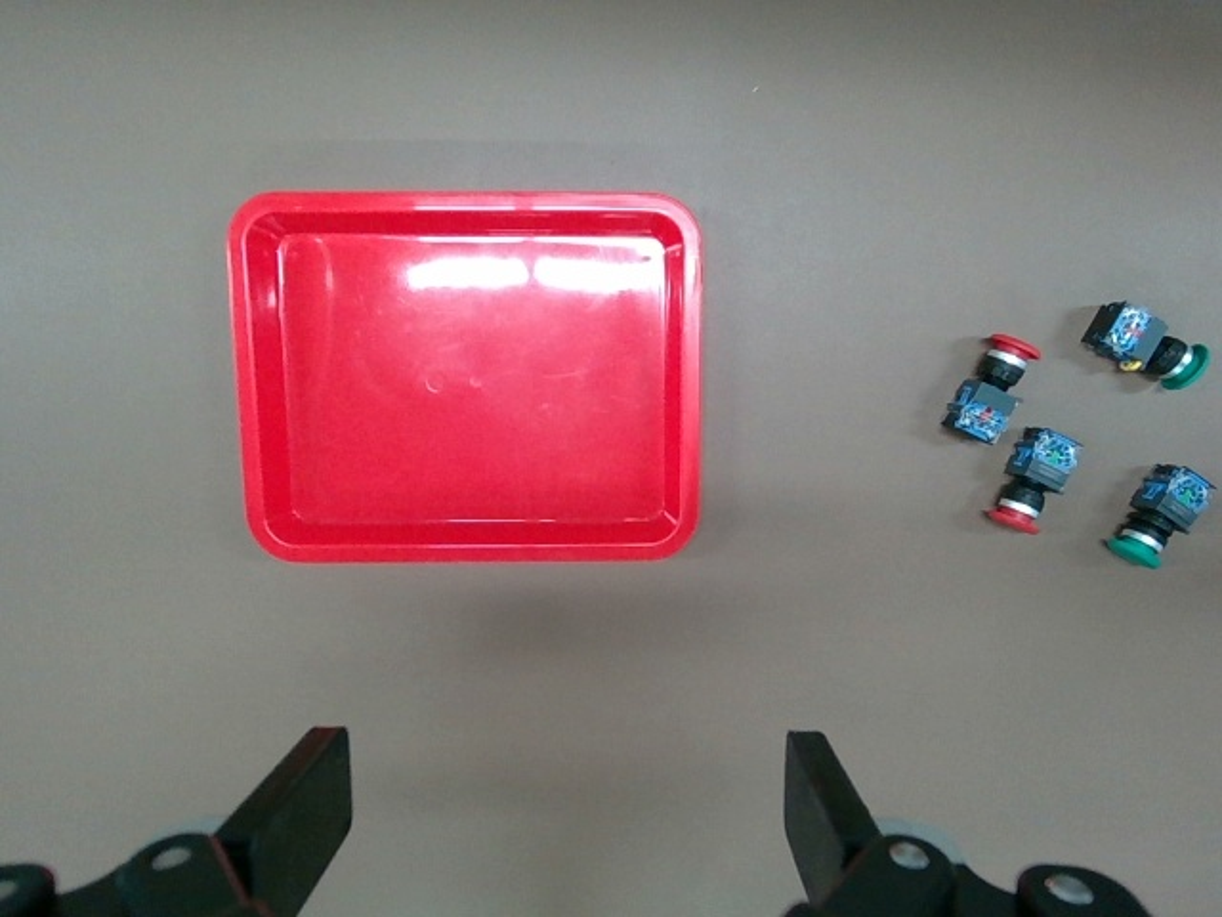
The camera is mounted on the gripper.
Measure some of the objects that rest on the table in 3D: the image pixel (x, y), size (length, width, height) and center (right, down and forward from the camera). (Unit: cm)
- red plastic tray: [422, 377], [32.5, 26.1, 3.1], [-10.2, -5.7, 54.3] cm

